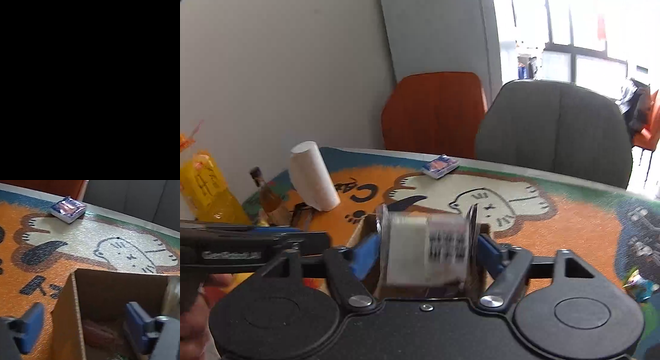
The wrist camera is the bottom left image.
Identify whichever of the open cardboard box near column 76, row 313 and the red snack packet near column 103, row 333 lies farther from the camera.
red snack packet
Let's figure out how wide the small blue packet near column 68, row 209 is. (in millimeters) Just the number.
61
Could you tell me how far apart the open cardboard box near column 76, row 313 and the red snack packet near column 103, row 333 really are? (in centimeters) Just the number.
8.9
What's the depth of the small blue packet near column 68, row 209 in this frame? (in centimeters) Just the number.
49.0
